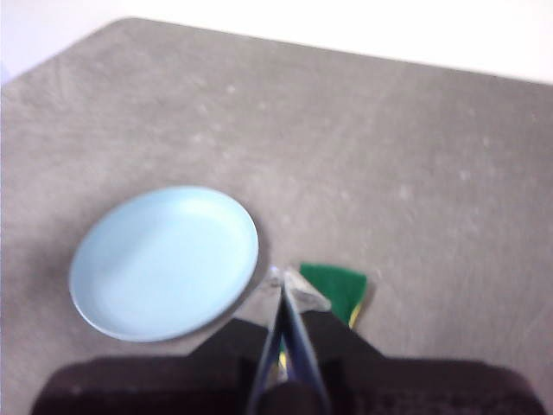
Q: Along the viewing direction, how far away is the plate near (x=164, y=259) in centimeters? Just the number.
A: 44.2
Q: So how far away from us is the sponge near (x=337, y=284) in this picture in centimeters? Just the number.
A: 37.7
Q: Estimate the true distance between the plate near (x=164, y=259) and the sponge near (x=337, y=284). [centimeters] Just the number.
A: 19.8
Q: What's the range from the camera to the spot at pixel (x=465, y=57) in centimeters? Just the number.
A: 67.9
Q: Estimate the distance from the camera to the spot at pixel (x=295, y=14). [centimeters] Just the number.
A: 76.3
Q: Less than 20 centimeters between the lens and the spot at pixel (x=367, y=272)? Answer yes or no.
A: no
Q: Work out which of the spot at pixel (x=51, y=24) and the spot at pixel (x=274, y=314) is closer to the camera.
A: spot at pixel (x=274, y=314)
